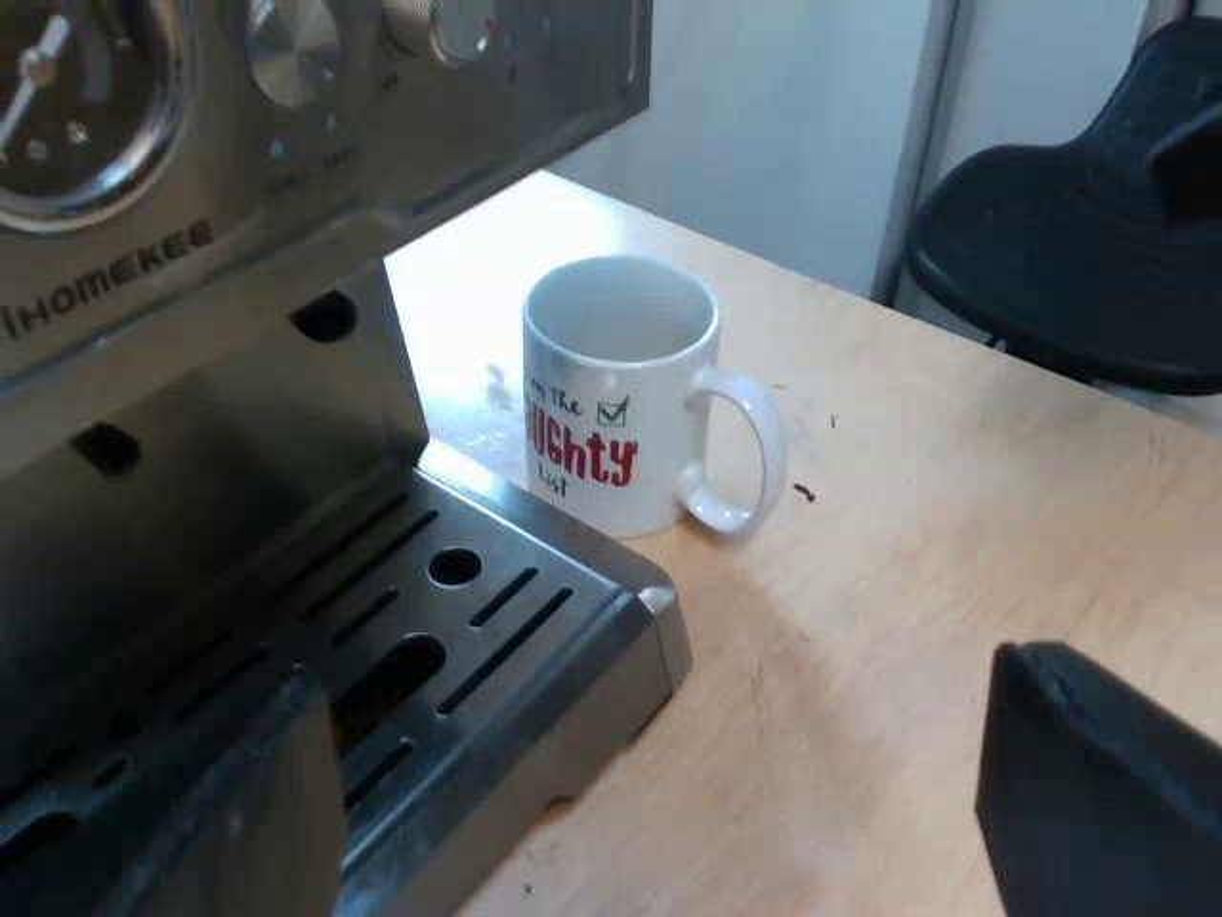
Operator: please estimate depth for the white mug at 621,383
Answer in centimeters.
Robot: 44.0 centimeters
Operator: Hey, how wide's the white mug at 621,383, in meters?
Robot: 0.100 meters
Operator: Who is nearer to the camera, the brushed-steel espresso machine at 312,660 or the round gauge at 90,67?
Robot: the round gauge
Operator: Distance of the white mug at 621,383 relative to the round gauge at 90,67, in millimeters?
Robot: 279 millimeters
